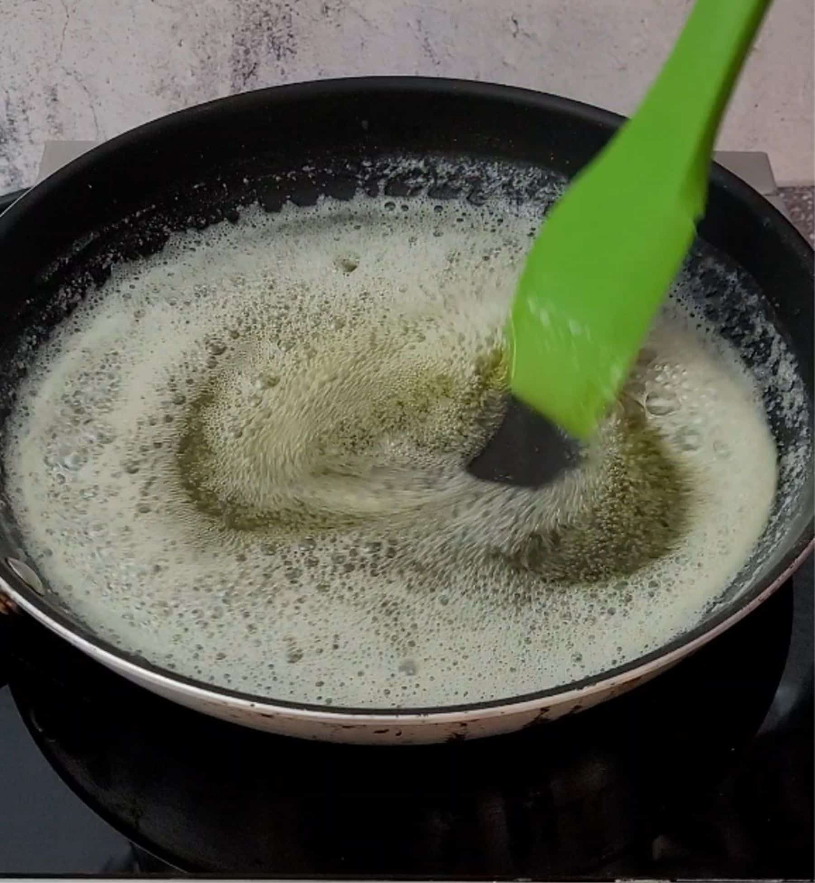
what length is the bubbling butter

approximately 23.5 centimeters

